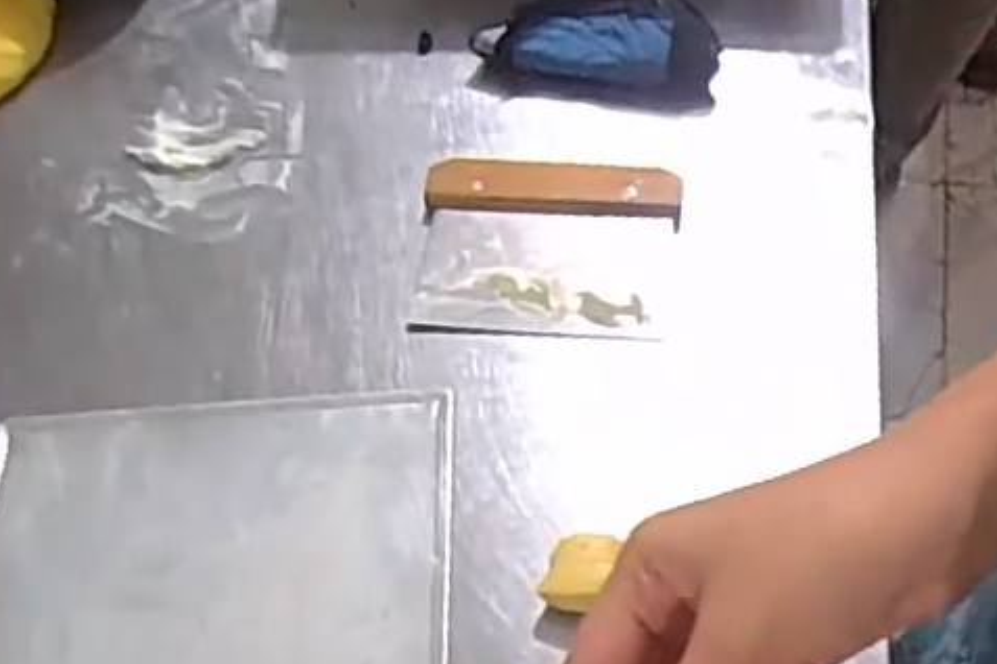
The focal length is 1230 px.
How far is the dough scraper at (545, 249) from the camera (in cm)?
70.8
